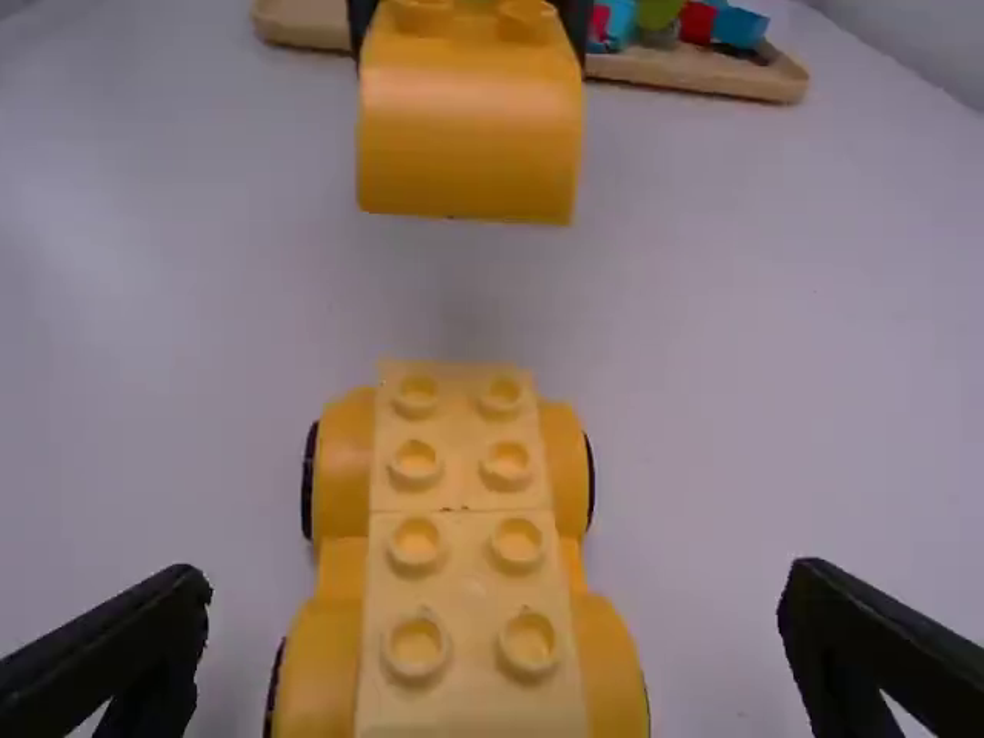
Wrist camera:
1. which direction should the robot hand go, and how much, to face the paler yellow block at (x=469, y=83) straight on
Answer in cm. Reply in plain English.
0 centimetres to the left and 7 centimetres up, then it's aligned.
2. how far forward along the gripper's axis is the paler yellow block at (x=469, y=83) relative to the finger tips
Answer in cm. Tell me briefly.
About 3 centimetres, forward only.
